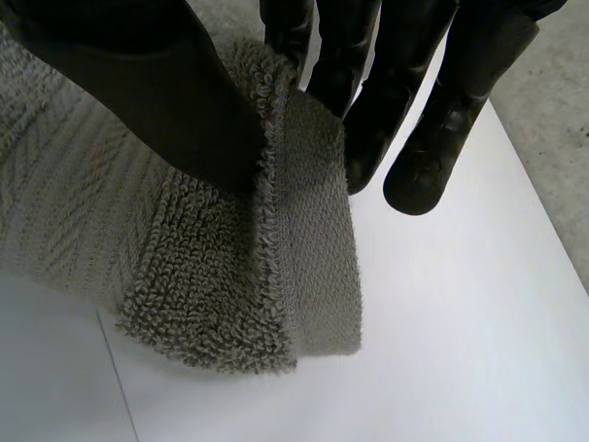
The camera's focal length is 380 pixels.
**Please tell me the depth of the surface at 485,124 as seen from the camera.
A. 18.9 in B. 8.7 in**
A

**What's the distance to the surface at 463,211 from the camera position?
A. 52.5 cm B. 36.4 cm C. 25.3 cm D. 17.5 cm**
B

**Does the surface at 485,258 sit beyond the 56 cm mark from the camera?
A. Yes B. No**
B

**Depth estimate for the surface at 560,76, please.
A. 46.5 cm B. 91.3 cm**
A

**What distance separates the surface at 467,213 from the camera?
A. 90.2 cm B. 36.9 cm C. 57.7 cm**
B

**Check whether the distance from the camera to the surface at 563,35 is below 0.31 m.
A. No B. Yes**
A

